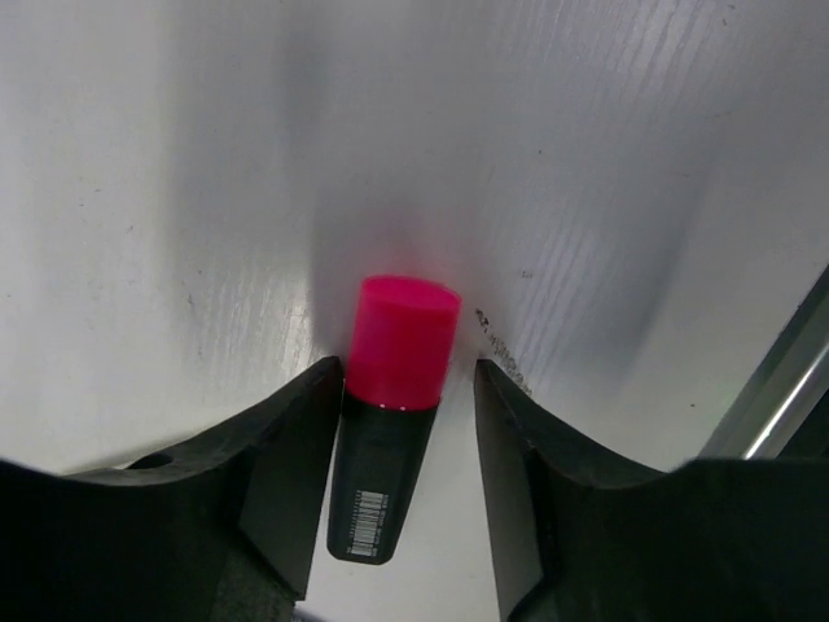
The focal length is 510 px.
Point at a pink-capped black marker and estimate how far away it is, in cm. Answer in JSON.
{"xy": [407, 316], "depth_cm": 12.4}
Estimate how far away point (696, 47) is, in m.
0.109
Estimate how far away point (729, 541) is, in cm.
3.2
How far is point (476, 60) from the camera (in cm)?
11.2
